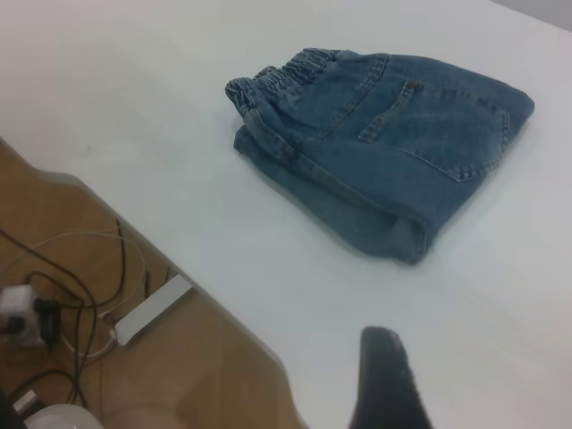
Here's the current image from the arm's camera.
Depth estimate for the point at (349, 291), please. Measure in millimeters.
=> Along the camera's viewing axis, the point at (349, 291) is 475 millimeters out.
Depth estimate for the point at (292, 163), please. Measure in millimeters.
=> Along the camera's viewing axis, the point at (292, 163) is 529 millimeters out.
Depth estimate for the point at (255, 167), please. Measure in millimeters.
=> Along the camera's viewing axis, the point at (255, 167) is 580 millimeters out.
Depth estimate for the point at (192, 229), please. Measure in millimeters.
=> Along the camera's viewing axis, the point at (192, 229) is 536 millimeters out.
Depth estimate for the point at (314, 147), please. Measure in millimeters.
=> Along the camera's viewing axis, the point at (314, 147) is 517 millimeters out.
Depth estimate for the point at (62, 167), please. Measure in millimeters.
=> Along the camera's viewing axis, the point at (62, 167) is 610 millimeters out.
